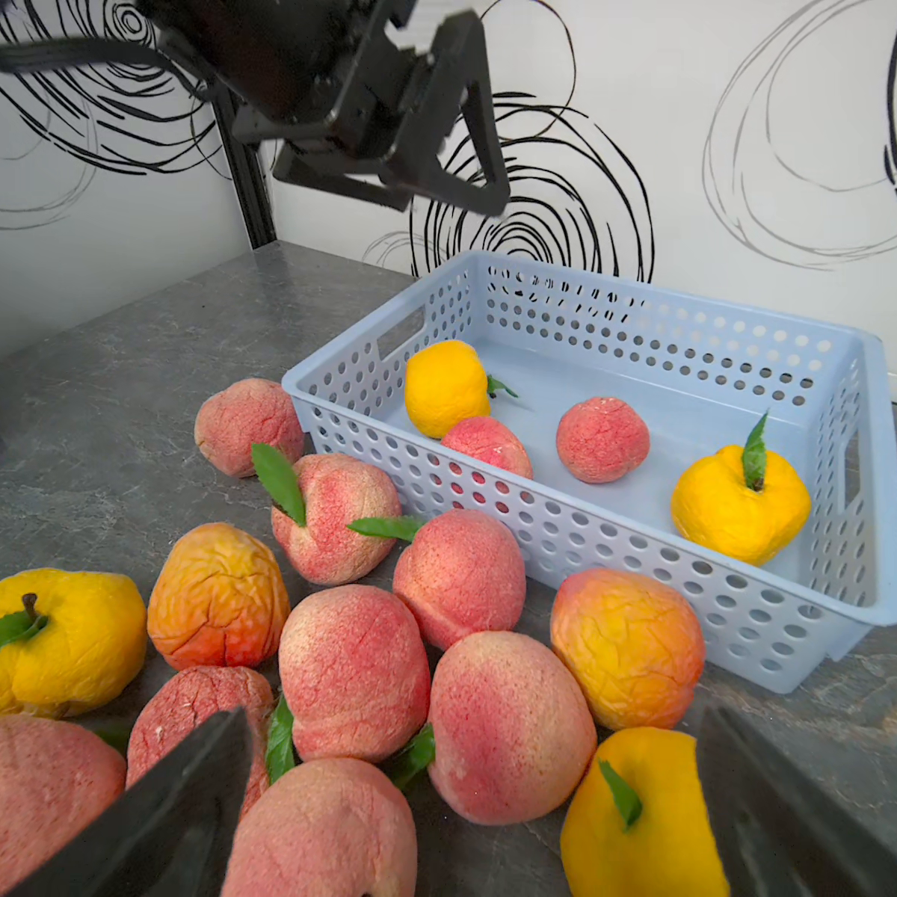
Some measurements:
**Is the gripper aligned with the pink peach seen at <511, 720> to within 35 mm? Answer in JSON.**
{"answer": false}

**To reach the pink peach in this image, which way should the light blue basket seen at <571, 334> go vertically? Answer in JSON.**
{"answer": "down"}

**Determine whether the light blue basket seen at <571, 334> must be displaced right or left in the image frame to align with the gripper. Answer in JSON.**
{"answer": "left"}

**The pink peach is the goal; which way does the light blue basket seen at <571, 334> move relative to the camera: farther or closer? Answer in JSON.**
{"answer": "closer"}

